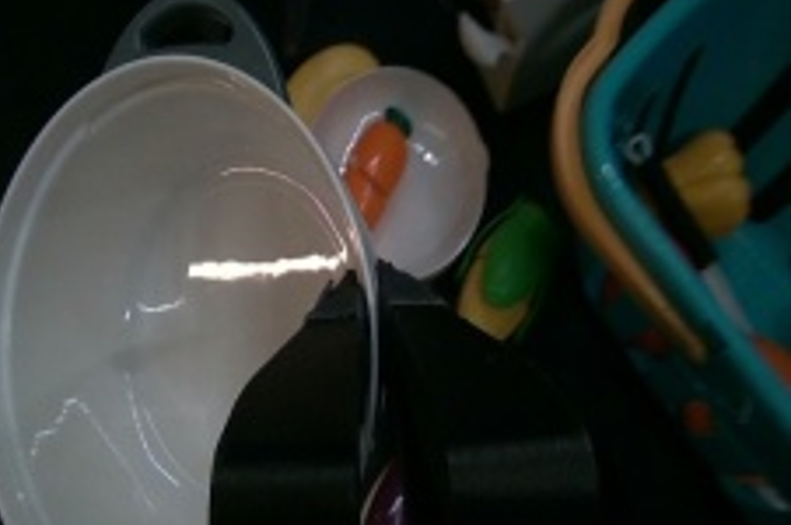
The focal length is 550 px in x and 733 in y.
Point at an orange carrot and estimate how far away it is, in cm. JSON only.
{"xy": [383, 155], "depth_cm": 35.6}
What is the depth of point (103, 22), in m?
0.439
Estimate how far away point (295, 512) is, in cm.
7.0
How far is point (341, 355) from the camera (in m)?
0.097
